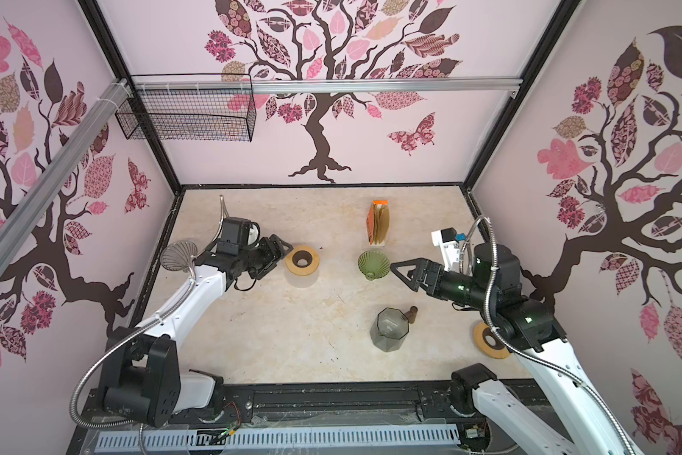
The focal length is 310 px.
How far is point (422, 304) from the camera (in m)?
0.926
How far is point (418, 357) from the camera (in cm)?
83.3
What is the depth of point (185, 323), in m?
0.489
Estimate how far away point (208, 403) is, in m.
0.634
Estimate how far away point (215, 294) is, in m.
0.573
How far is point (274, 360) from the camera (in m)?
0.823
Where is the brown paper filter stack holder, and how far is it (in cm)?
(378, 214), 104.5 cm
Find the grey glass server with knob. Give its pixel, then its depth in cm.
(390, 328), 92.0 cm
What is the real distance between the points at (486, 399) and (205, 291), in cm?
59.0
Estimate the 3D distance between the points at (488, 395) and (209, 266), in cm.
61.3
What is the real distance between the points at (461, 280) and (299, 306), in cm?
48.4
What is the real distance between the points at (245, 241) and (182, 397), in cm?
31.3
